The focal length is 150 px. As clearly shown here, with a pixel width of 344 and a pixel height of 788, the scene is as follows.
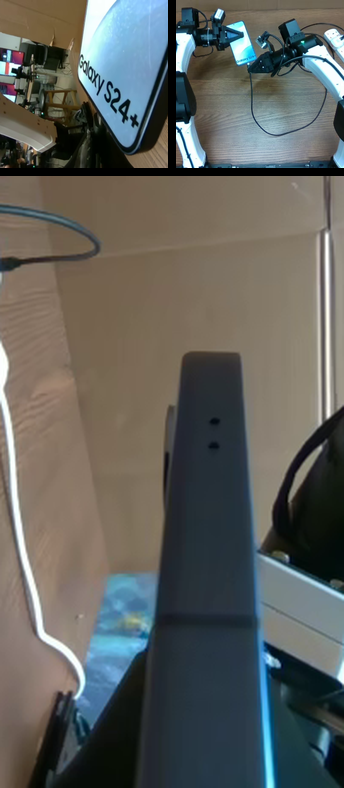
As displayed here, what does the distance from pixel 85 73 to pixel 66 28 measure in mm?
781

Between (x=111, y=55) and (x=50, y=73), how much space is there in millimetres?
3759

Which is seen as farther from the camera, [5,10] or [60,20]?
[60,20]

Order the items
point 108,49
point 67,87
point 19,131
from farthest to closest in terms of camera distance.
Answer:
point 67,87 → point 19,131 → point 108,49

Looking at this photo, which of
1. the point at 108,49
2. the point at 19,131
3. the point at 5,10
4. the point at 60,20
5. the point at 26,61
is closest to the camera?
the point at 108,49

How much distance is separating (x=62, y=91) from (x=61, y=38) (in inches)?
70.41

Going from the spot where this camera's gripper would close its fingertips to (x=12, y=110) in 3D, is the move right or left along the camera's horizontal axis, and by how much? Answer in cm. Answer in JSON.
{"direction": "left", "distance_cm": 15.8}

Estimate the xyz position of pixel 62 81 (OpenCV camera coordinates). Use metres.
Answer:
(-0.495, -0.063, 3.743)

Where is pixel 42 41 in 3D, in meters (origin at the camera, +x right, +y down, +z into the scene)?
(-0.213, -0.225, 0.826)

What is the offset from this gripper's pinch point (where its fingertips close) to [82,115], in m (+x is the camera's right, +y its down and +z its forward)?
(-0.018, 0.081, 0.478)

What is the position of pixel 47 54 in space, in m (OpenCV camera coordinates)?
(-0.829, -0.705, 3.671)

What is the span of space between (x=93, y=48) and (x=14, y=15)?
76.7 cm

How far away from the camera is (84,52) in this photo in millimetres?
96

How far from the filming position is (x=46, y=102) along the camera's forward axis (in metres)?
2.25

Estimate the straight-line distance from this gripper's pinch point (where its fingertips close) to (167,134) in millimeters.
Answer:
231

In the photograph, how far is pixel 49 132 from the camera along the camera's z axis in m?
0.39

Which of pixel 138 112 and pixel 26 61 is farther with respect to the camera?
pixel 26 61

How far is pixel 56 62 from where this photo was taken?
12.417 feet

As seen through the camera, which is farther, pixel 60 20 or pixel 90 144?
pixel 60 20

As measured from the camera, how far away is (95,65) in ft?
0.26

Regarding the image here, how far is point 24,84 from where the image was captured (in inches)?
103.58

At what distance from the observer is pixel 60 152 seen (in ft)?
1.37

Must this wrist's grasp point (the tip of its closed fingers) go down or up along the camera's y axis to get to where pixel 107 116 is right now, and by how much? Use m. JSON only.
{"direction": "up", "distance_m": 0.021}

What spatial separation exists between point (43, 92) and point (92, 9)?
2286 millimetres

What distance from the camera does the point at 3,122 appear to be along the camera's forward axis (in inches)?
12.51

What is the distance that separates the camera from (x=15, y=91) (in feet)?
8.78

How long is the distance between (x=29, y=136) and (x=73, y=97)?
7.208 ft
